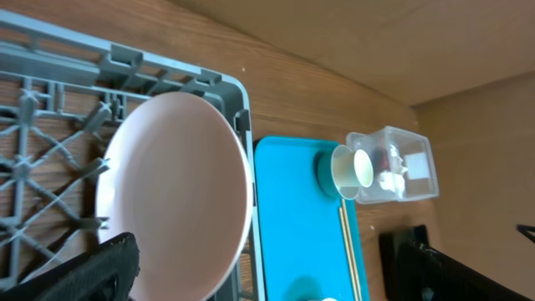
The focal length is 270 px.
The Euclidean distance from the gripper fingertips to the pale plate at column 175, row 188 is 172 mm.
